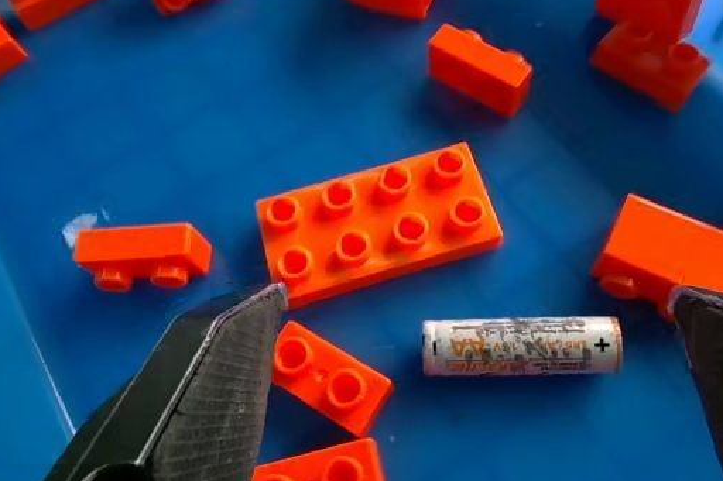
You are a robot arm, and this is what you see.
Prompt: Please tell me how long the single battery is. [mm] Leave out the unit.
Response: 47

Prompt: Please tell me how long the flat eight-stud brick is. [mm] Leave out the unit.
Response: 63

Prompt: In the actual world, the flat eight-stud brick is how far from the single battery in mm? Leave out the unit.
Response: 52

Prompt: Do you think the single battery or the flat eight-stud brick is closer to the camera?
Response: single battery

Prompt: Hey, how wide's the single battery in mm? Leave out the unit.
Response: 14

Prompt: From this photo, how wide is the flat eight-stud brick in mm? Leave out the unit.
Response: 32

